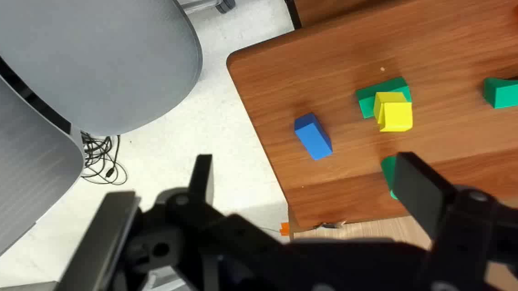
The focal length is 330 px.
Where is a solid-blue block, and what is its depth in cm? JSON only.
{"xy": [313, 136], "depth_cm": 46.4}
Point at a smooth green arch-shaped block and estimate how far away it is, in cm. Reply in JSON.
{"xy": [507, 93], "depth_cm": 40.3}
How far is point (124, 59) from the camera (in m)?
0.81
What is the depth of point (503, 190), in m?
0.50
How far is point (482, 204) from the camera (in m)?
0.11
